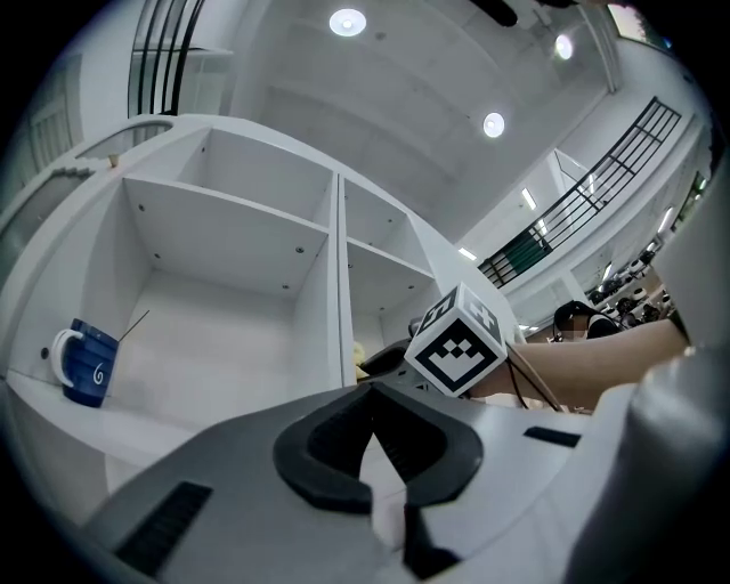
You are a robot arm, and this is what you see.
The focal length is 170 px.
- the spot at pixel x=307, y=240 range from camera: 28 centimeters
- depth reading for the spot at pixel x=333, y=234: 29 centimeters
- more distant: the spot at pixel x=288, y=340 or the spot at pixel x=493, y=165: the spot at pixel x=493, y=165
- more remote of the spot at pixel x=348, y=294 and the spot at pixel x=473, y=235: the spot at pixel x=473, y=235
